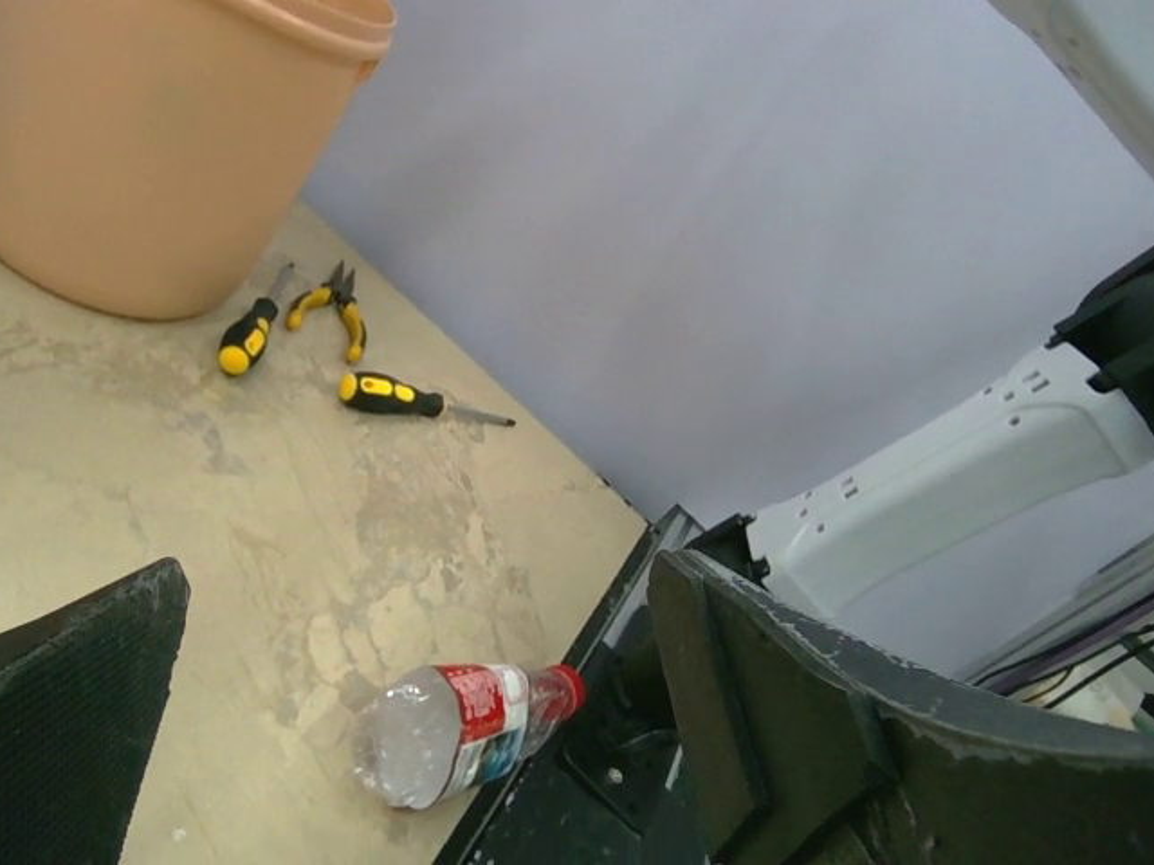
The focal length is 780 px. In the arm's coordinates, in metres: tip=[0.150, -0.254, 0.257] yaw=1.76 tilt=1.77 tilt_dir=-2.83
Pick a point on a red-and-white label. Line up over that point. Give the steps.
Red-and-white label: at (489, 685)
Spot straight below the gripper: below the picture
Gap right in the picture ≈ 0.136 m
Gap up in the picture ≈ 0.150 m
Picture right, in the arm's axes = (cos(yaw), sin(yaw)) = (cos(1.76), sin(1.76)) = (-0.188, 0.982)
Picture up, in the arm's axes = (-sin(yaw), cos(yaw)) = (-0.982, -0.188)
Move = gap right * picture right + gap up * picture up = 0.136 * (-0.188, 0.982) + 0.150 * (-0.982, -0.188) = (-0.173, 0.105) m
New position = tip + move = (0.150, -0.254) + (-0.173, 0.105) = (-0.023, -0.149) m
Length of the move = sqrt((-0.173)^2 + 0.105^2) = 0.202 m
Lined up before the move (within 0.02 m)? 0.202 >= 0.02, so no
